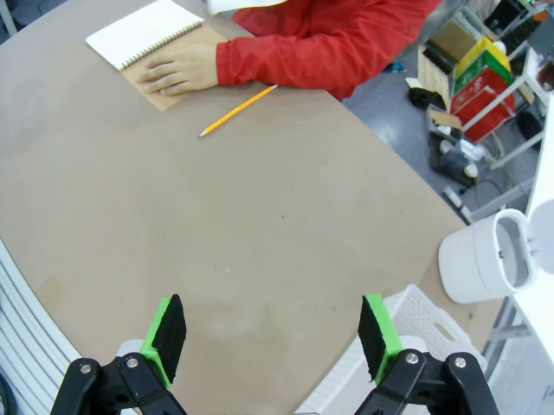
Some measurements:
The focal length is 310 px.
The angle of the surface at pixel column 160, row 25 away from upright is 89 deg.
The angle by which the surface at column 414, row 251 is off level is 0 deg.
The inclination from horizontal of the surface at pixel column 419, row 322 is 81 deg.
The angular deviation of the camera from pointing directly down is 24 deg.
